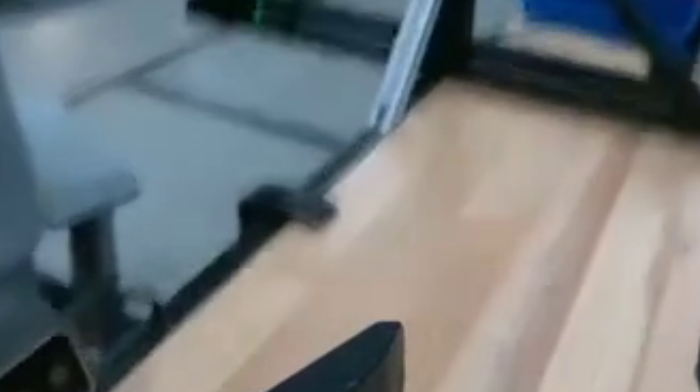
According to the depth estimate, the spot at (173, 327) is 38 cm from the camera.
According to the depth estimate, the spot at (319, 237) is 44 cm from the camera.
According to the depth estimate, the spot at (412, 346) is 36 cm from the camera.
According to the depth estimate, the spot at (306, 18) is 71 cm from the camera.
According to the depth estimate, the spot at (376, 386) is 9 cm from the camera.
